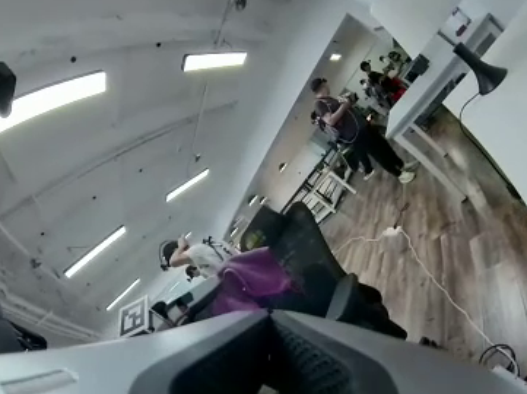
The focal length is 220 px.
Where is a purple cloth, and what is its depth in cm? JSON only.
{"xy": [254, 277], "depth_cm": 33.8}
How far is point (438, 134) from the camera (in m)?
2.333
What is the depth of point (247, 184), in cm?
528.1
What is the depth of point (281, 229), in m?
1.057
